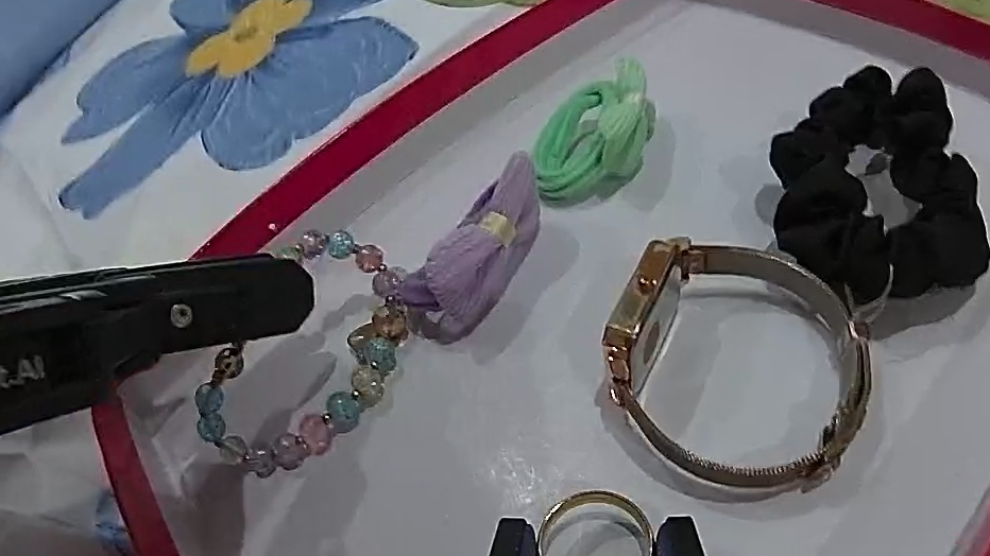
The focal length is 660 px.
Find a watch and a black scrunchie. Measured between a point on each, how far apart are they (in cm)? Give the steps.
Watch: pixel (637, 329), depth ≈ 13.6 cm
Black scrunchie: pixel (826, 228), depth ≈ 14.6 cm
Difference across the image ≈ 5.2 cm
Depth difference = 14.6 - 13.6 = 1.0 cm
Distance = √(difference across the image² + depth difference²) = √(5.2² + 1.0²) = 5.3 cm
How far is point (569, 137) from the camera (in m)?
0.198
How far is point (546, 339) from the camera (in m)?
0.167
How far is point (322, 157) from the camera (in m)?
0.195
